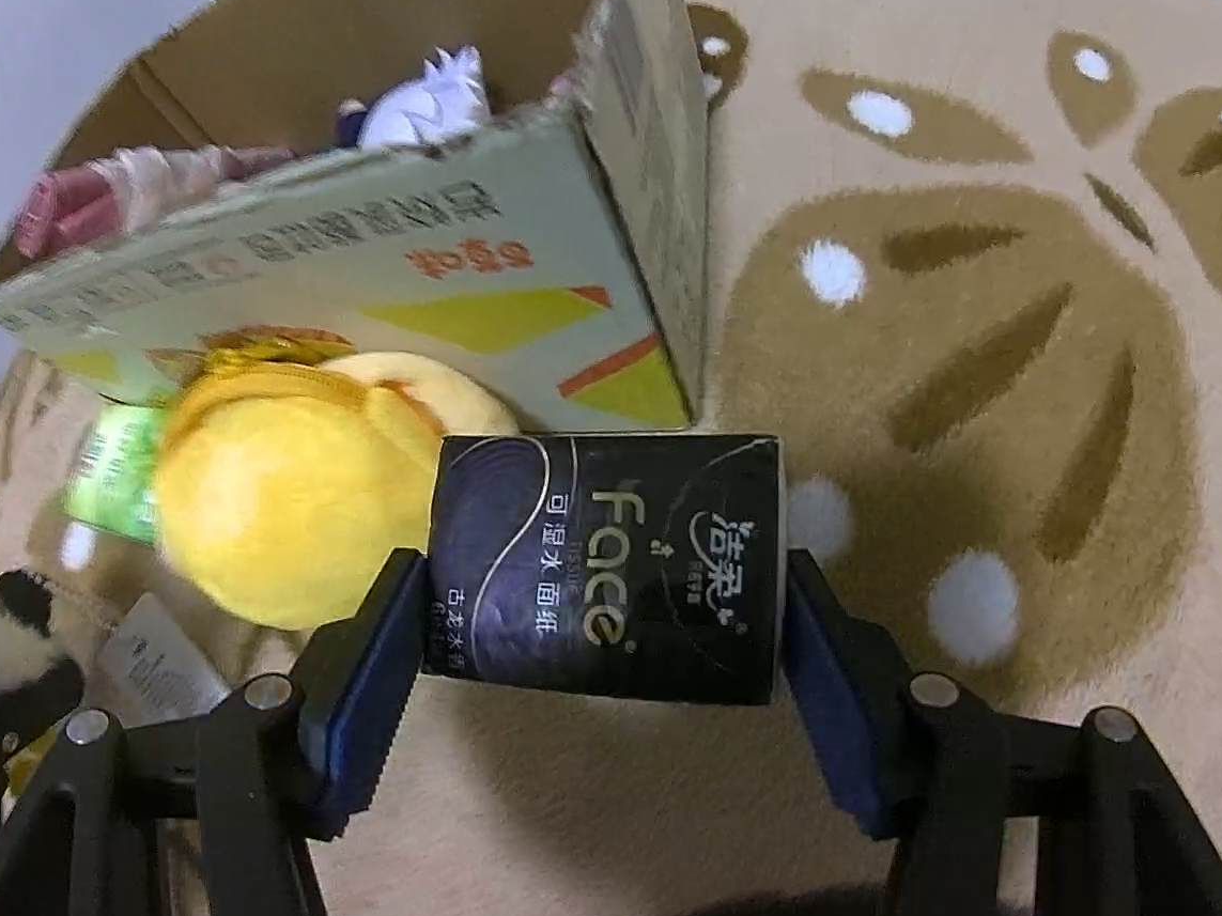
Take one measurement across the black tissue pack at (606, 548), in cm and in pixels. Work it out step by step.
Real size ≈ 4.5 cm
Edges: (601, 695), (611, 435)
Size in pixels = √((611 - 601)² + (695 - 435)²) = 260 px
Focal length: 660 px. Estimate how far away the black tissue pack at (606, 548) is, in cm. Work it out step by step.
Depth = focal length × real size / size in pixels = 660 × 4.5 / 260 = 11.4 cm
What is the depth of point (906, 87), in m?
0.23
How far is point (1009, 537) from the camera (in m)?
0.14
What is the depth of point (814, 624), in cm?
8.9
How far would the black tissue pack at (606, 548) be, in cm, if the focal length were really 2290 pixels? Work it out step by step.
Depth = focal length × real size / size in pixels = 2290 × 4.5 / 260 = 39.6 cm
